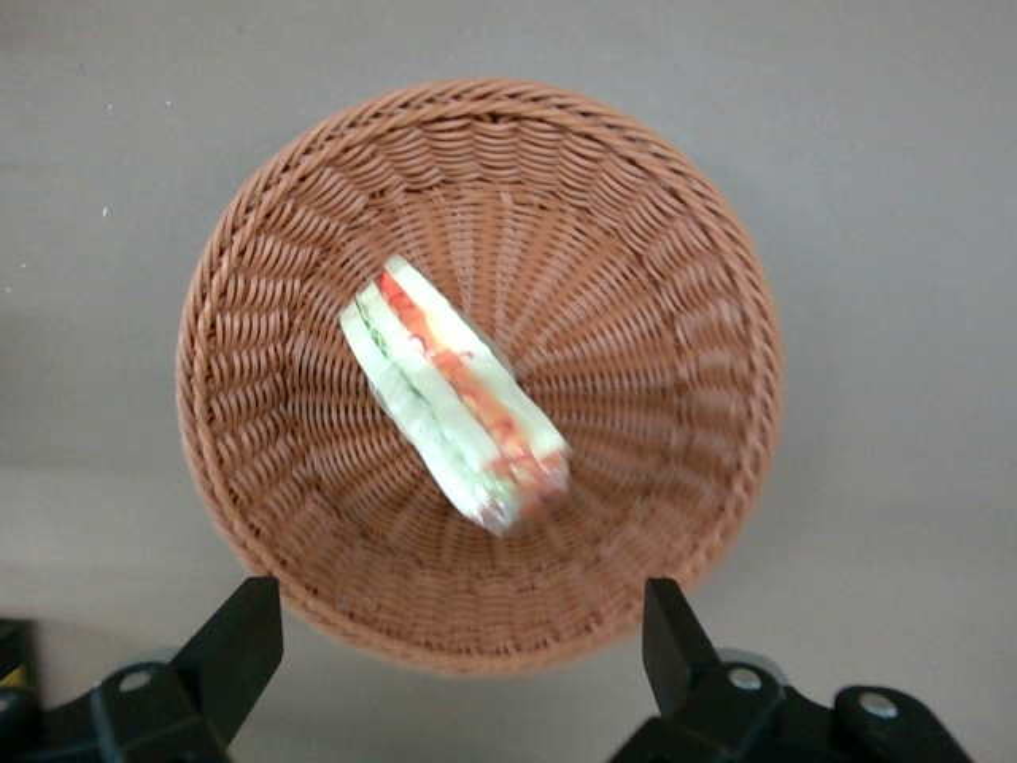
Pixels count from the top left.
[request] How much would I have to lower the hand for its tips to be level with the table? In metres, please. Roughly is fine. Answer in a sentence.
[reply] The fingertips are 0.19 m off the table.
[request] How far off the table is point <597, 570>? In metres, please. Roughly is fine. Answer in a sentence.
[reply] Point <597, 570> is 0.03 m above the table.
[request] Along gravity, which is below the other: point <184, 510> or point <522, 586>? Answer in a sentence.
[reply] Of point <184, 510> and point <522, 586>, point <184, 510> is lower.
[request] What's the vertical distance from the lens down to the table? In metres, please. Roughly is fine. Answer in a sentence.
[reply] The camera is 0.35 m above the table.
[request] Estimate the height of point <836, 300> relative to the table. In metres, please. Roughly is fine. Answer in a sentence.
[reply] Relative to the table, the height of point <836, 300> is 0.00 m.
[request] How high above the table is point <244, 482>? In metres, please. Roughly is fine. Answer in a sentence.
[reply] Point <244, 482> is 0.05 m above the table.
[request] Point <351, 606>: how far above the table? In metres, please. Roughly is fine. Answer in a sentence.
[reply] Measured up from the table, point <351, 606> is at 0.05 m.
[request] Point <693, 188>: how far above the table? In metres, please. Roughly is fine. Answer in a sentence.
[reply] Relative to the table, the height of point <693, 188> is 0.05 m.
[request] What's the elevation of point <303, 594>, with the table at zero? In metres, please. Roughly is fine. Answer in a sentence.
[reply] Relative to the table, the height of point <303, 594> is 0.06 m.
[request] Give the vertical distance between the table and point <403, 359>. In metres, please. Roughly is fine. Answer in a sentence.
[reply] Relative to the table, the height of point <403, 359> is 0.07 m.
